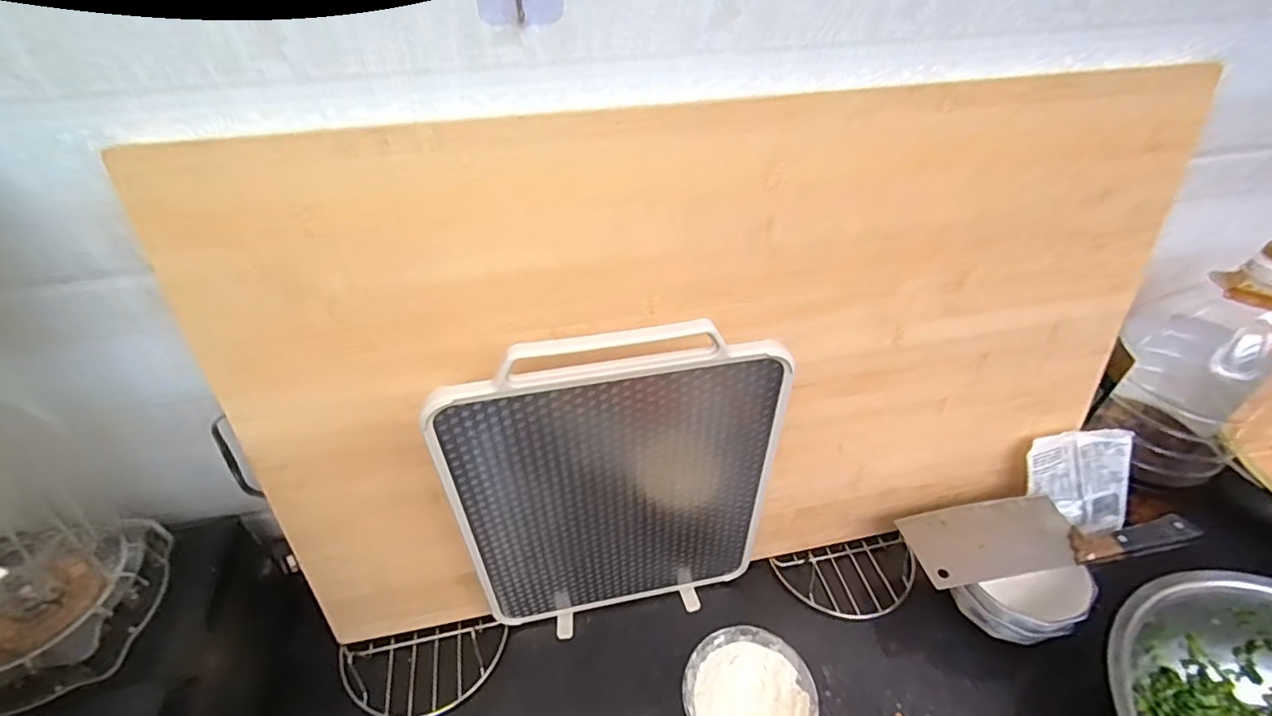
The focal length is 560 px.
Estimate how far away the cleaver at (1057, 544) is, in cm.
59.4
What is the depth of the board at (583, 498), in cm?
51.6
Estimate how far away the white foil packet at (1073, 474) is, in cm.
65.3
